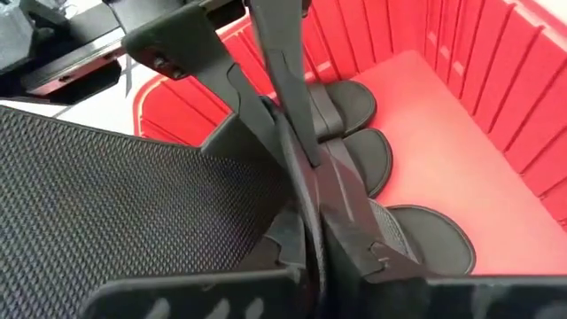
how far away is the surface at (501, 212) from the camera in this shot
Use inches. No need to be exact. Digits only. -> 13
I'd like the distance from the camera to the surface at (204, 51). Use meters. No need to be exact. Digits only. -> 0.11
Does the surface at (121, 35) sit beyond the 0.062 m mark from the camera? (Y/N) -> Y
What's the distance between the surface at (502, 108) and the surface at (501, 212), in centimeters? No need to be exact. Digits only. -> 12
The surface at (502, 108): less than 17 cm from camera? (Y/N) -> N
